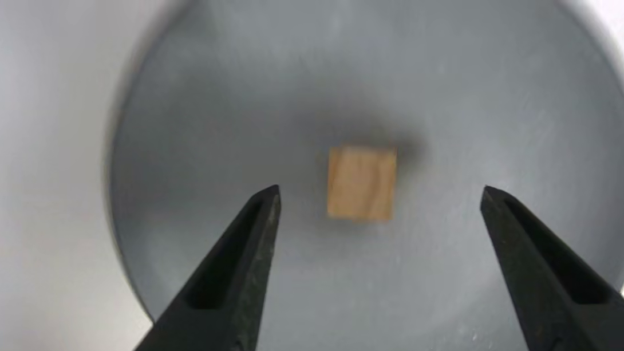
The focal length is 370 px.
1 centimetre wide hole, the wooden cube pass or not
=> No
